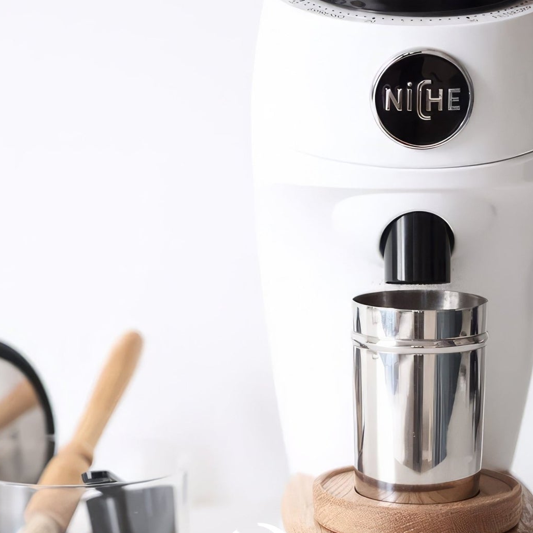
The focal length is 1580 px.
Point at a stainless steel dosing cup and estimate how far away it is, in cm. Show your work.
Position in the image: (419, 394)
Edge pixels: (417, 503), (419, 289)
Apparent span = sqrt((419 - 417)^2 + (503 - 289)^2) = 214 px
Actual span: about 8.5 cm
Distance from the camera = focal length * actual span / apparent span = 1580 * 8.5 / 214 = 62.8 cm
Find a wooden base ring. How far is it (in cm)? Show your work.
Position in the image: (416, 516)
Edge pixels: (315, 510), (519, 514)
Apparent span = sqrt((519 - 315)^2 + (514 - 510)^2) = 204 px
Actual span: about 8.1 cm
Distance from the camera = focal length * actual span / apparent span = 1580 * 8.1 / 204 = 62.7 cm
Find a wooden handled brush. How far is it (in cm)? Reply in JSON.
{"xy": [64, 472], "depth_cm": 77.0}
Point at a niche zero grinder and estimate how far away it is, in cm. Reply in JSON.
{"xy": [434, 222], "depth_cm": 65.9}
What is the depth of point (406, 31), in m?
0.641
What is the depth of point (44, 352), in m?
0.896
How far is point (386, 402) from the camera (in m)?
0.627
